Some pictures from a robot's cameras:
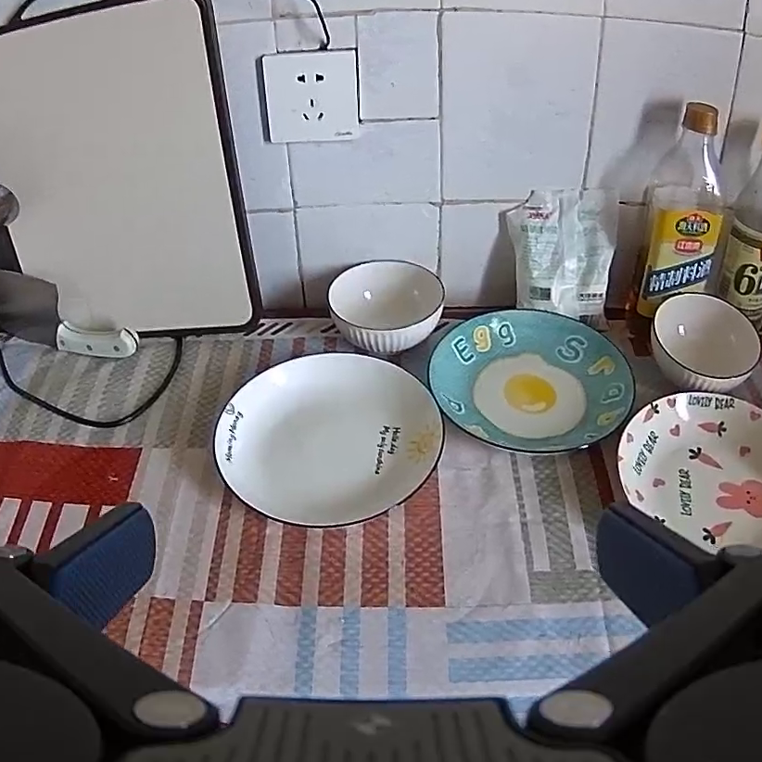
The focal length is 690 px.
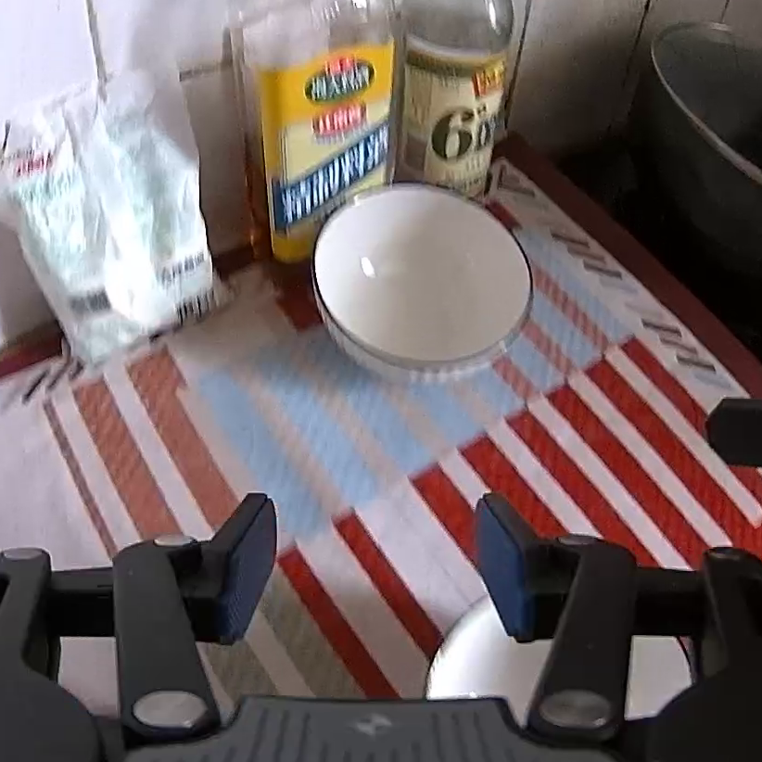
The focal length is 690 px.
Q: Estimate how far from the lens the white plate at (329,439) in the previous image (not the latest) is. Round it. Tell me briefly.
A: Depth: 63 cm.
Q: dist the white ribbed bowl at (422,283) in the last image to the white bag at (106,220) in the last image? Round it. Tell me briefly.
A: It comes to 18 cm.
